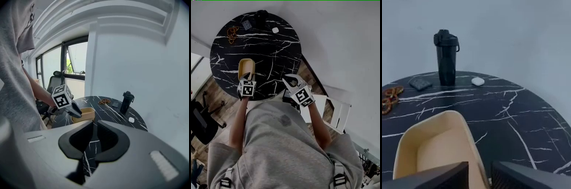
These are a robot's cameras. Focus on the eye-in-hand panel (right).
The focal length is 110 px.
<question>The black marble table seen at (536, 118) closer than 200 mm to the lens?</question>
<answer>no</answer>
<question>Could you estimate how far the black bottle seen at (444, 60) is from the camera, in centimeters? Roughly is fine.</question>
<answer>around 41 cm</answer>
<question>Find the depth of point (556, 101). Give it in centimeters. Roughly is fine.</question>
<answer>around 65 cm</answer>
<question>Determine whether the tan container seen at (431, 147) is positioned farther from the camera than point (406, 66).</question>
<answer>no</answer>
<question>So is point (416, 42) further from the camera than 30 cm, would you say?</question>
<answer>yes</answer>
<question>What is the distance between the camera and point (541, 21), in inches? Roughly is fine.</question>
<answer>around 21 in</answer>
